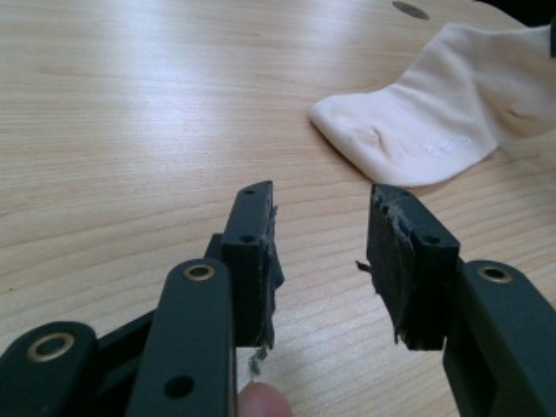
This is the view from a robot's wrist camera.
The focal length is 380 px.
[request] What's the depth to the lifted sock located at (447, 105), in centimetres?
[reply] 25.2
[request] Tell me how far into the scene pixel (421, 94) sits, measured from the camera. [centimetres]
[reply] 25.8
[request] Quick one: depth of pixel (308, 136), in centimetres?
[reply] 20.6
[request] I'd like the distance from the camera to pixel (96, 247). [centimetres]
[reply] 12.7
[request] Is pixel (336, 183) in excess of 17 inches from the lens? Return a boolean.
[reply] False
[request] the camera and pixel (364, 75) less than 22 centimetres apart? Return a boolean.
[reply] False
